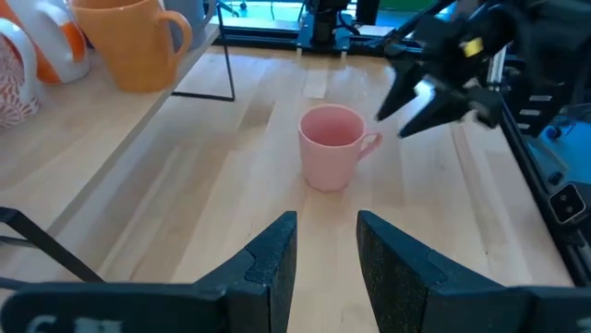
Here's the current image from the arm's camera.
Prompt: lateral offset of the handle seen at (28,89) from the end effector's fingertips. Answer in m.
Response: Left: 0.293 meters

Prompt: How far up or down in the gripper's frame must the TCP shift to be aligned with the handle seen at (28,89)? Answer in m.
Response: Up: 0.029 meters

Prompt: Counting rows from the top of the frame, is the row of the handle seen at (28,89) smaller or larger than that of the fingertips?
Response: Smaller

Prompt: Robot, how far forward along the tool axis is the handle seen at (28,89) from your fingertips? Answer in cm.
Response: 22.2 centimeters

